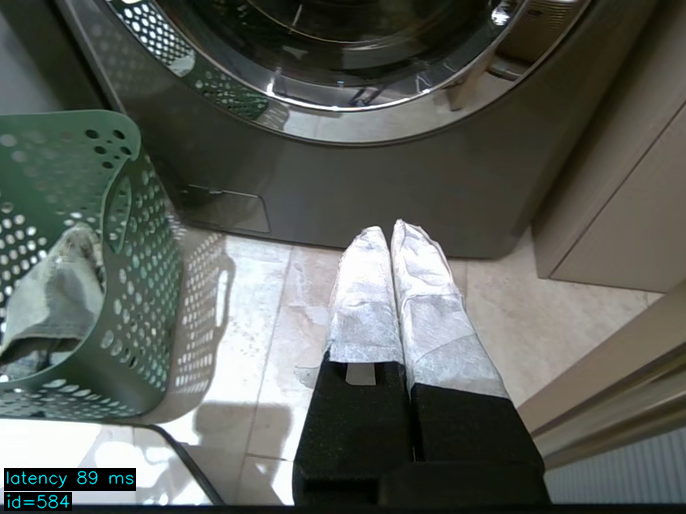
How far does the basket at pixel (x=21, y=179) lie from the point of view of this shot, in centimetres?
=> About 71.9 centimetres.
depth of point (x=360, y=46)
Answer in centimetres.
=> About 52.2 centimetres.
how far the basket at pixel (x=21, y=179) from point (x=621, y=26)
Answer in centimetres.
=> About 83.3 centimetres.
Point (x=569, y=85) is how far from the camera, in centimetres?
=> About 53.3 centimetres.
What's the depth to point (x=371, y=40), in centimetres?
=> About 51.6 centimetres.
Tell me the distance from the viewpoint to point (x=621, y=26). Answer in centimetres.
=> About 47.6 centimetres.
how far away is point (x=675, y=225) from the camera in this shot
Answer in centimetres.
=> About 67.1 centimetres.
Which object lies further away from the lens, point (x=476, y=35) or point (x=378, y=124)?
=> Point (x=378, y=124).
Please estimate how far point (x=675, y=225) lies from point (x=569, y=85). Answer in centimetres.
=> About 30.6 centimetres.
